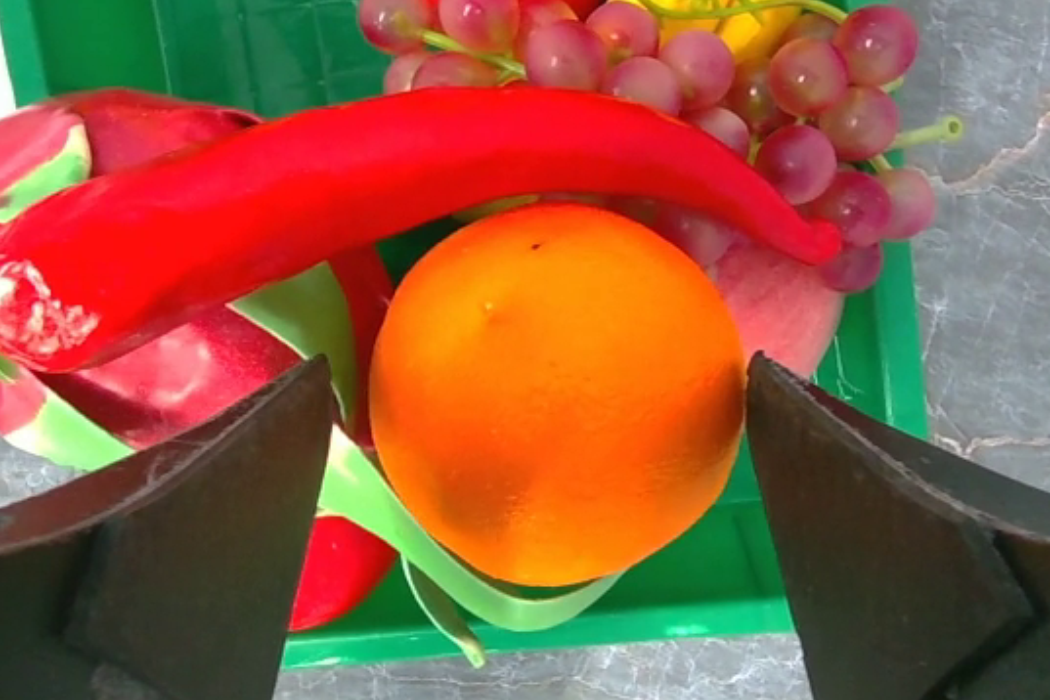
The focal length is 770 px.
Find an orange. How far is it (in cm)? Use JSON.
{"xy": [554, 392], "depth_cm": 12.6}
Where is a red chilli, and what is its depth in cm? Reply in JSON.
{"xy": [374, 176], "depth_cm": 13.1}
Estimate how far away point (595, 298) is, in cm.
13.1
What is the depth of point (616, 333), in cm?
12.9
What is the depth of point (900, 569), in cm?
8.6
